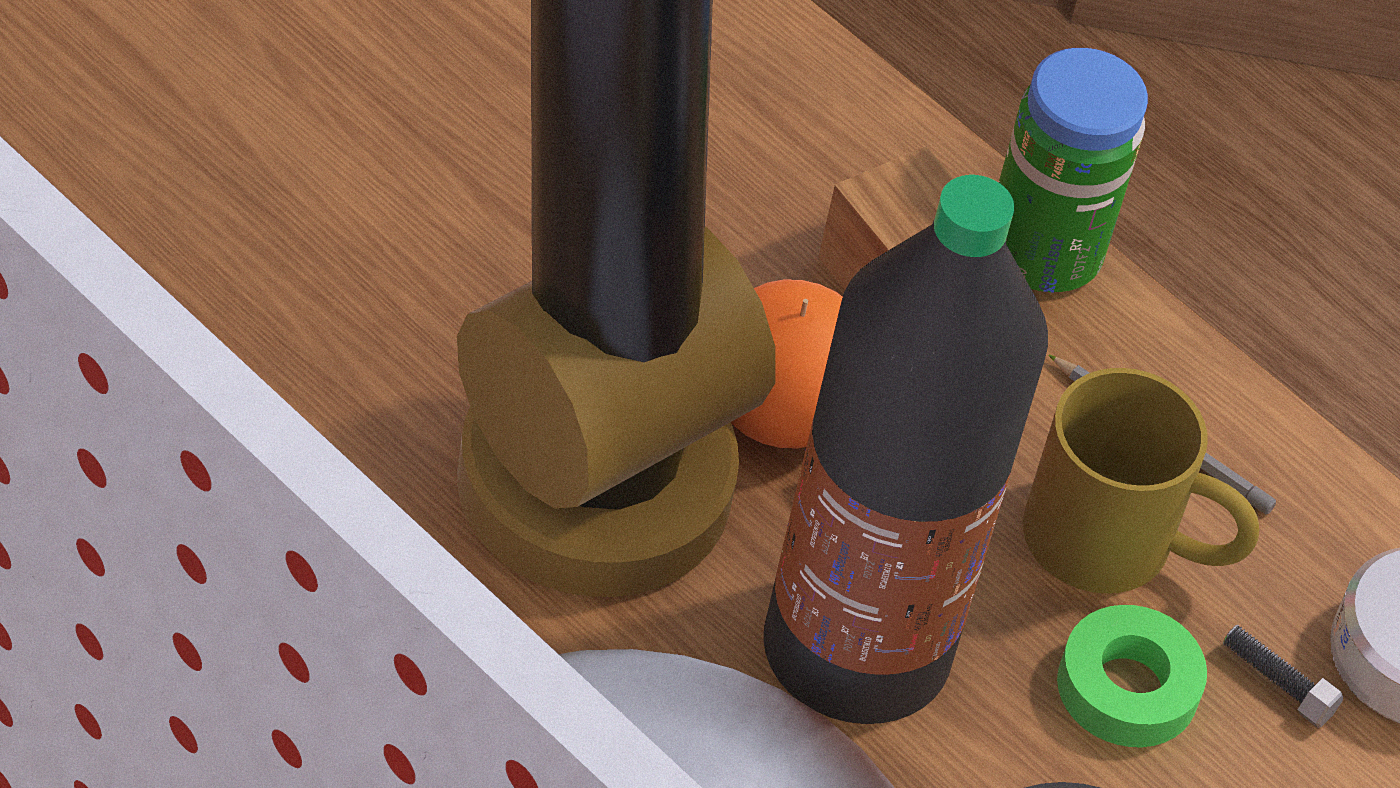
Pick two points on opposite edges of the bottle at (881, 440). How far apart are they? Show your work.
Physical span ≈ 8.6 cm
Opposite edges: (812, 423), (1010, 473)
Span in pixels = √((1010 − 812)² + (473 − 423)²) = 204 px
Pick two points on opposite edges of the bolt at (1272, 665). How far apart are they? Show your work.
Physical span ≈ 6.1 cm
Opposite edges: (1229, 632), (1333, 713)
Span in pixels = √((1333 − 1229)² + (713 − 632)²) = 132 px
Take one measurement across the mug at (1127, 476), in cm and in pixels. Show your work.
Physical span ≈ 10.1 cm
Opposite edges: (1100, 370), (1153, 576)
Span in pixels = √((1153 − 1100)² + (576 − 370)²) = 213 px
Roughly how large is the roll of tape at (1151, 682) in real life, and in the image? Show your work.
Physical span ≈ 6.5 cm
Opposite edges: (1063, 653), (1200, 698)
Span in pixels = √((1200 − 1063)² + (698 − 653)²) = 144 px
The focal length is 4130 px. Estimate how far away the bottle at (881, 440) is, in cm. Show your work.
Depth = focal length × physical span ÷ span in pixels = 4130 × 8.6 ÷ 204 = 174.1 cm
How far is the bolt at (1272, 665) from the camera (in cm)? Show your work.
Depth = focal length × physical span ÷ span in pixels = 4130 × 6.1 ÷ 132 = 190.9 cm
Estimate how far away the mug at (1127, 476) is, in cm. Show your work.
Depth = focal length × physical span ÷ span in pixels = 4130 × 10.1 ÷ 213 = 195.8 cm
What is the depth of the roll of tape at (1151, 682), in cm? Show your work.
Depth = focal length × physical span ÷ span in pixels = 4130 × 6.5 ÷ 144 = 186.4 cm
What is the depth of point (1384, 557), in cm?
191.8
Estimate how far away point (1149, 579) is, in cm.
193.5
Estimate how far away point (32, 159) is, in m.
2.011
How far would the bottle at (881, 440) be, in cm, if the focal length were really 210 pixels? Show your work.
Depth = focal length × physical span ÷ span in pixels = 210 × 8.6 ÷ 204 = 8.9 cm
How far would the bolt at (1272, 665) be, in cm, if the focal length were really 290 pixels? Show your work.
Depth = focal length × physical span ÷ span in pixels = 290 × 6.1 ÷ 132 = 13.4 cm
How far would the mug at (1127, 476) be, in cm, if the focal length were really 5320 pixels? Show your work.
Depth = focal length × physical span ÷ span in pixels = 5320 × 10.1 ÷ 213 = 252.3 cm
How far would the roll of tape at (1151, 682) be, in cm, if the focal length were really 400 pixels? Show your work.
Depth = focal length × physical span ÷ span in pixels = 400 × 6.5 ÷ 144 = 18.1 cm
